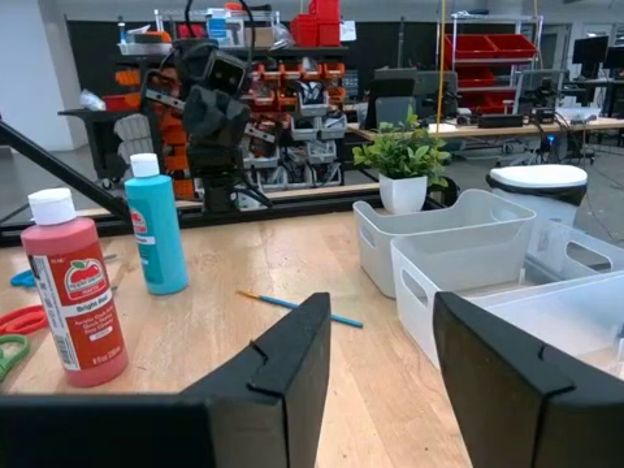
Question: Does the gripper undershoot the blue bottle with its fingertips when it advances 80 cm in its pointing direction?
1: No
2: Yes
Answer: 1

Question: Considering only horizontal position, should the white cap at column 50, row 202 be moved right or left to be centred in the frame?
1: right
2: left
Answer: 1

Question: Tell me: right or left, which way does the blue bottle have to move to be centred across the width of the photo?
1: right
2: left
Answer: 1

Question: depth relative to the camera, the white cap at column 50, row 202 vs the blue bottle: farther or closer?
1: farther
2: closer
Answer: 2

